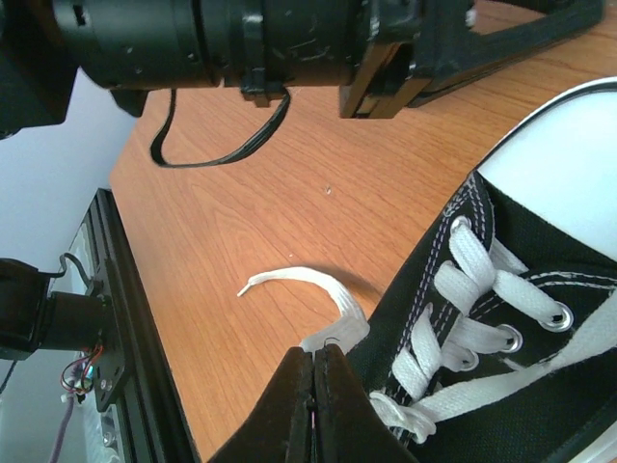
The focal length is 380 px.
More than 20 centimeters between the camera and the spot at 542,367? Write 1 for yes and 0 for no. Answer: 0
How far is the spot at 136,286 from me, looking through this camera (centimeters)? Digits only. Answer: 43
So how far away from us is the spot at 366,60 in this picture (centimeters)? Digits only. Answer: 12
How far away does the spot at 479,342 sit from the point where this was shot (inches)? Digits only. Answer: 5
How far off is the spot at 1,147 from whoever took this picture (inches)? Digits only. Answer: 22
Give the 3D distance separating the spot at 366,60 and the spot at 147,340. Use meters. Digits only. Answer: 0.36
